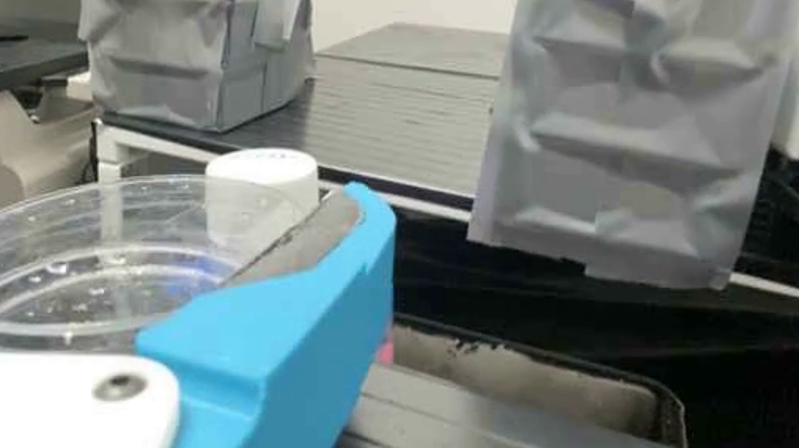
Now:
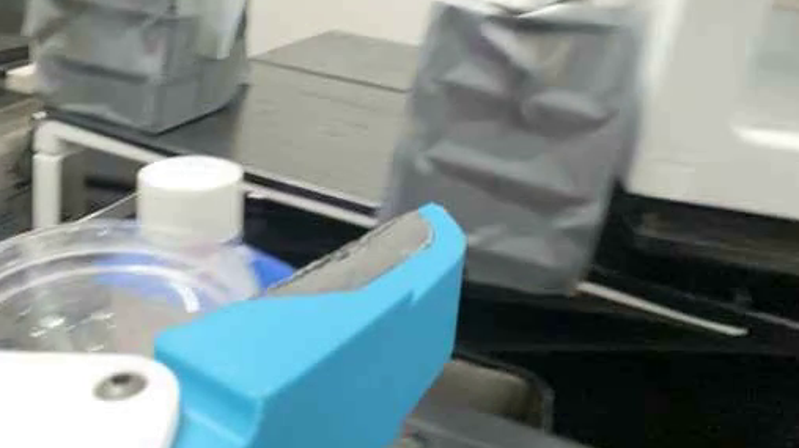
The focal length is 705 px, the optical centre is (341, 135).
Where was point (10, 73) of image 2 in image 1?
[70, 81]
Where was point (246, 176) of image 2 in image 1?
[320, 171]
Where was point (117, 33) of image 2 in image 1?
[173, 26]
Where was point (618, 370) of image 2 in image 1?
[755, 374]
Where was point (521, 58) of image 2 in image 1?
[648, 2]
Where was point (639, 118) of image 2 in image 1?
[796, 68]
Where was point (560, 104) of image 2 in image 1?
[698, 55]
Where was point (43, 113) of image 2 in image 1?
[102, 119]
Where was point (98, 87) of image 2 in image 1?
[157, 86]
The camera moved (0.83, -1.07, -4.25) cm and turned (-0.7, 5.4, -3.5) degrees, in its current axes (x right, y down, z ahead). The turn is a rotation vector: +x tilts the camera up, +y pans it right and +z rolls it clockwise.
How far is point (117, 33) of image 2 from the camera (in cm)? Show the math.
Match in image 1: (173, 26)
Lens distortion: small
Without the rotation = (173, 26) rotated by (0.7, -5.4, 3.5) degrees = (108, 2)
Parallax in y = 2 − 33 = -31 px
Pixels from centre = 2 − 135 = -133 px
Depth = (focal length × move down − pixels from centre × move ahead) / parallax = (705 × (-1.07) − (-133) × (-4.25)) / (-31) = (-754.35 − 565.25) / (-31) = -1319.6 / (-31) = 42.6 cm
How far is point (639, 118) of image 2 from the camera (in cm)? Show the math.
Match in image 1: (796, 68)
Lens distortion: small
Without the rotation = (796, 68) rotated by (0.7, -5.4, 3.5) degrees = (711, 88)
Parallax in x = 711 − 639 = 72 px
Pixels from centre = 711 − 341 = 370 px
Depth = (focal length × move right − pixels from centre × move ahead) / parallax = (705 × 0.83 − 370 × (-4.25)) / 72 = (585.15 − (-1572.5)) / 72 = 2157.65 / 72 = 30.0 cm
